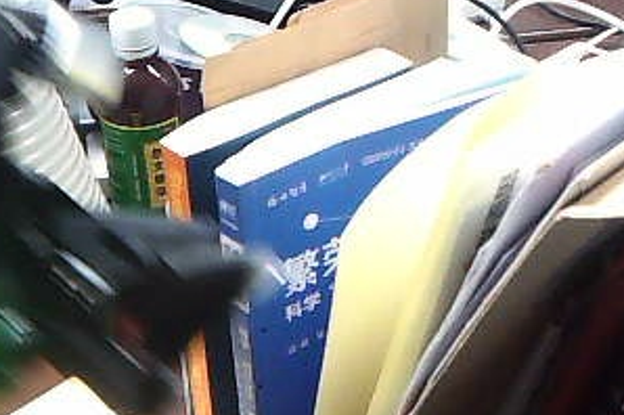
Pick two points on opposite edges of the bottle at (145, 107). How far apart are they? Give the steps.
Actual size ≈ 4.1 cm
Edges: (116, 105), (177, 111)
Apparent size = √((177 − 116)² + (111 − 105)²) = 61 px
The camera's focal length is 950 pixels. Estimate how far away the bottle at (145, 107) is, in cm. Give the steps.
Distance from the camera = focal length × actual size / apparent size = 950 × 4.1 / 61 = 63.9 cm
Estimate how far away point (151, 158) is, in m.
0.66
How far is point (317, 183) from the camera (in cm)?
38.9
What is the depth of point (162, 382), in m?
0.29
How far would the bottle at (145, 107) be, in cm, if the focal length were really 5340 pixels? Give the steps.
Distance from the camera = focal length × actual size / apparent size = 5340 × 4.1 / 61 = 358.9 cm
